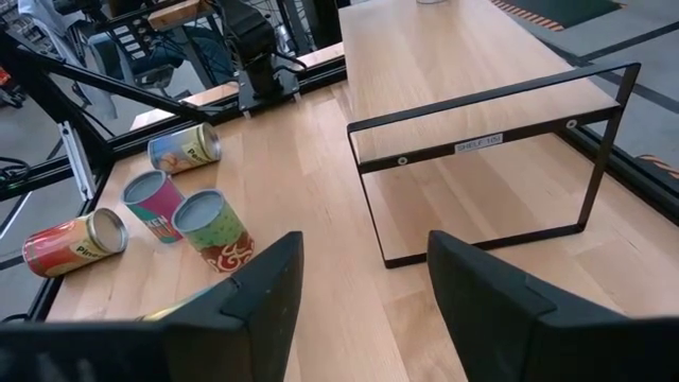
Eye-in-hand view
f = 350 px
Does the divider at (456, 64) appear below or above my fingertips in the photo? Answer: The divider at (456, 64) appears above the fingertips in the photo.
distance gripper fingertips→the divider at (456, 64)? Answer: The divider at (456, 64) sits 0.295m from the gripper's fingertips.
